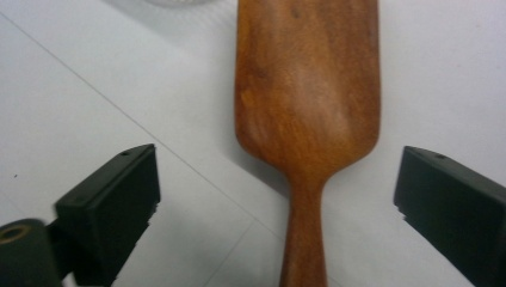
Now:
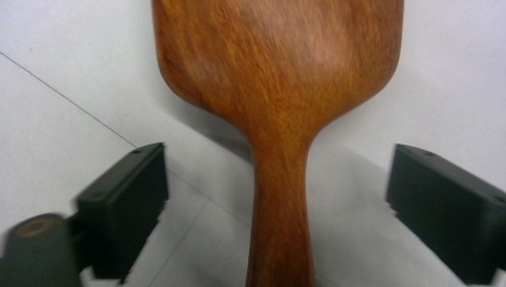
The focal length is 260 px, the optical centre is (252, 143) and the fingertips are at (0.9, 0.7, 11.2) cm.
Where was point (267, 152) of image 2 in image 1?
[298, 188]
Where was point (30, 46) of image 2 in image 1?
[145, 111]
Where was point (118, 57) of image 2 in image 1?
[199, 121]
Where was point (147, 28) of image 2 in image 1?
[221, 104]
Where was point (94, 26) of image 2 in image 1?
[186, 101]
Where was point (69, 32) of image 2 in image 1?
[170, 104]
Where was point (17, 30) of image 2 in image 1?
[138, 102]
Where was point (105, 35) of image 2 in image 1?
[192, 106]
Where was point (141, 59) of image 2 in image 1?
[214, 123]
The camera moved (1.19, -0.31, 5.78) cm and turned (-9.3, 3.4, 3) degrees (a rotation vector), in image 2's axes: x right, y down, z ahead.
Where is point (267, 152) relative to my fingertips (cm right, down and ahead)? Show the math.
Same point in image 1: (298, 188)
Lens distortion: small
With the camera's turn undone = (298, 188) rotated by (9.3, -3.4, -3) degrees = (283, 143)
Disparity in x = 283 - 267 = 16 px
Pixels from centre = 283 - 252 = 31 px
Depth = (focal length × move right - pixels from centre × move ahead) / disparity = (260 × 1.19 - 31 × 5.78) / 16 = (309.4 - 179.18) / 16 = 130.22 / 16 = 8.1 cm
Right of the camera = (x - centre x) × depth / focal length = (267 - 252) × 8.1 / 260 = 0.5 cm
Down from the camera = (y - centre y) × depth / focal length = (152 - 143) × 8.1 / 260 = 0.3 cm
From the fingertips = (right, down, depth) - fingertips = (0.5, 0.3, 8.1) - (0.9, 0.7, 11.2) = (-0.4, -0.4, -3.1) cm
If I closed now, would that point be between the fingertips? maybe
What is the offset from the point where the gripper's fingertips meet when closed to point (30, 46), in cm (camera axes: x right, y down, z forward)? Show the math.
Same point in image 1: (145, 111)
Lens distortion: small
With the camera's turn undone = (145, 111) rotated by (9.3, -3.4, -3) degrees = (120, 72)
Disparity in x = 120 - 30 = 90 px
Pixels from centre = 120 - 252 = -132 px
Depth = (focal length × move right - pixels from centre × move ahead) / disparity = (260 × 1.19 - (-132) × 5.78) / 90 = (309.4 - (-762.96)) / 90 = 1072.36 / 90 = 11.9 cm
Right of the camera ≈ -10.3 cm
Down from the camera ≈ -4.5 cm
From the fingertips = (right, down, depth) - fingertips = (-10.3, -4.5, 11.9) - (0.9, 0.7, 11.2) = (-11.2, -5.2, 0.7) cm
If I closed now, would that point be between the fingertips? no
